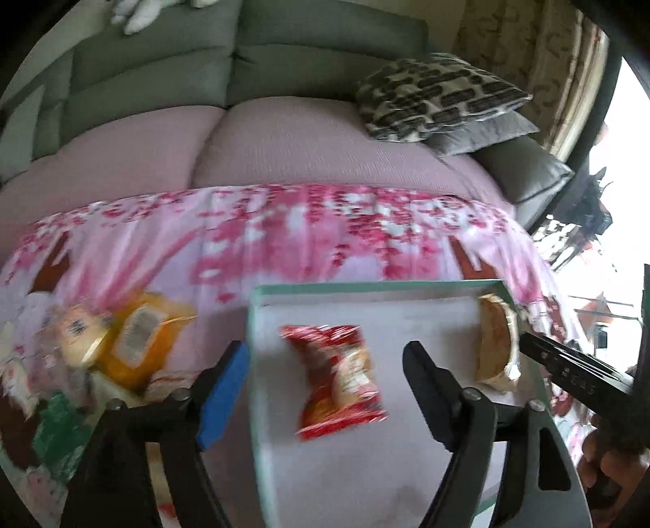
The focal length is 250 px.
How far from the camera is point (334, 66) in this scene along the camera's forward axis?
0.621 metres

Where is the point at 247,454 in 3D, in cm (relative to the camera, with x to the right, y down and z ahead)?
(-5.8, 13.1, 14.7)

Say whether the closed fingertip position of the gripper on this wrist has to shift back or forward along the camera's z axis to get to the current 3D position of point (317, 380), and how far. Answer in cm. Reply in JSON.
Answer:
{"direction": "forward", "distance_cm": 2.5}

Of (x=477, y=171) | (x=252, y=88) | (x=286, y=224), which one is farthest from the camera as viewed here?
(x=252, y=88)

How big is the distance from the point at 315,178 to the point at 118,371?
1.161ft

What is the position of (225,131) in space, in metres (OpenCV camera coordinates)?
(-0.225, -0.337, 0.464)

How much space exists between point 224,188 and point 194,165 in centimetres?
17.9

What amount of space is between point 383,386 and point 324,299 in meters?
0.093

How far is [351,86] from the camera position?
66.3 centimetres

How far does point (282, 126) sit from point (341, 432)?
1.803 ft

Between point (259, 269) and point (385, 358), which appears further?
point (259, 269)

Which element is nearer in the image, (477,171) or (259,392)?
(259,392)

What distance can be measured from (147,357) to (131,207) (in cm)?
24.3

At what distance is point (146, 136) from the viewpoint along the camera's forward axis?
420 millimetres

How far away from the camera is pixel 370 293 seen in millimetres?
231

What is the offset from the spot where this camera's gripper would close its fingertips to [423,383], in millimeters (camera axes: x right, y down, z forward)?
(39, 6, -44)

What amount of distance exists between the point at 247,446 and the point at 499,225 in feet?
1.713

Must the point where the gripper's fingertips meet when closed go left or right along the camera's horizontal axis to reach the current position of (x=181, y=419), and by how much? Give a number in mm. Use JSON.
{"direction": "left", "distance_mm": 44}

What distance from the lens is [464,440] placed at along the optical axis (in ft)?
0.168

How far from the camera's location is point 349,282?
0.714ft

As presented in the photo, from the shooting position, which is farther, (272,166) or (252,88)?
(252,88)

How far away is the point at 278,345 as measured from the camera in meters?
0.202

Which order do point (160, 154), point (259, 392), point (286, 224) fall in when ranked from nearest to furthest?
point (259, 392)
point (286, 224)
point (160, 154)

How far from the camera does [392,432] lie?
17.1 cm

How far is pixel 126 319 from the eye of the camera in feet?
0.467

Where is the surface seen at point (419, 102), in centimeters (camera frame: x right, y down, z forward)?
(21.0, -38.8, 41.5)

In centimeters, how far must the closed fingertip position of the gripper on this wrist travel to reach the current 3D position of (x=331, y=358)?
2.9
